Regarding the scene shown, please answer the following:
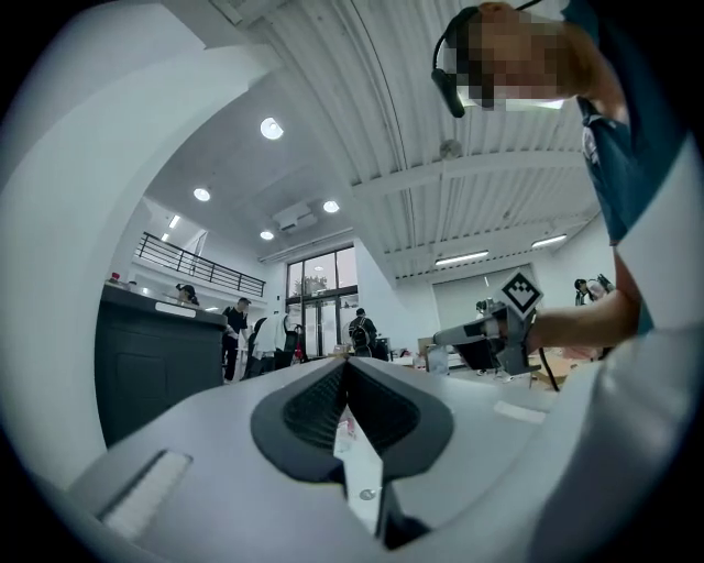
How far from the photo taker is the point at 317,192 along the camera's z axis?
4.88 m

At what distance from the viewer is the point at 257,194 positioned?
4602mm

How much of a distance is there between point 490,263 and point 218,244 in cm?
939.4

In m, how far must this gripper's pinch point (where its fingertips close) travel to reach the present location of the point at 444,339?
0.21

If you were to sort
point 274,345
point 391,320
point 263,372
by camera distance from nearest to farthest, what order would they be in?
point 263,372 < point 274,345 < point 391,320

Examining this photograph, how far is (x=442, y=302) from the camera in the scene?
4.53m

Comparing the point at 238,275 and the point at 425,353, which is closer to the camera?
the point at 425,353

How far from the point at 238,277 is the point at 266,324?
230.08 inches

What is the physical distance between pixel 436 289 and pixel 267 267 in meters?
7.12

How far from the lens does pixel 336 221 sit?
599.6 cm

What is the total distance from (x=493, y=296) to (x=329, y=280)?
19.988 feet

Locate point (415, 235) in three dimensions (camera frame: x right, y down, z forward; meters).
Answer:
(1.238, -0.821, 2.921)

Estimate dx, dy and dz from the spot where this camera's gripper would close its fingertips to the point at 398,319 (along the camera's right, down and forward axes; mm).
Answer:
(1479, 1146, 4657)

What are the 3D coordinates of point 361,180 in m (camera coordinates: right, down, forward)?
(0.143, -1.156, 1.762)

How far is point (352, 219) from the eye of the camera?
2045 millimetres

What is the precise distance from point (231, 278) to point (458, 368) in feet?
26.67

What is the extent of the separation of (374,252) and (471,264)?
372.8 centimetres

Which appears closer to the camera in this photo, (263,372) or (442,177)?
(263,372)

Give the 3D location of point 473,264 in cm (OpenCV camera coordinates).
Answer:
(390.3, -47.6, 446.8)

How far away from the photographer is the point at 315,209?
18.128 ft

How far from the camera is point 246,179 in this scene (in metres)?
4.07

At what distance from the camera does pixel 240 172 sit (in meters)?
3.77

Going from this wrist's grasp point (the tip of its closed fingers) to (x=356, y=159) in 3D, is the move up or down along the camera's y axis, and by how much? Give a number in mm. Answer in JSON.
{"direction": "up", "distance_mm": 1301}

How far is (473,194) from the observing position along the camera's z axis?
191.5 cm

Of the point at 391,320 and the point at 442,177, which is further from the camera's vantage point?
the point at 391,320

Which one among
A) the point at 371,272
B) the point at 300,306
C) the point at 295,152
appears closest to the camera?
the point at 295,152

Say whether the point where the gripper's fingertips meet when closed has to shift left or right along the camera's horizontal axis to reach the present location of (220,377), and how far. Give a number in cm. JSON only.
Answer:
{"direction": "left", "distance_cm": 51.6}
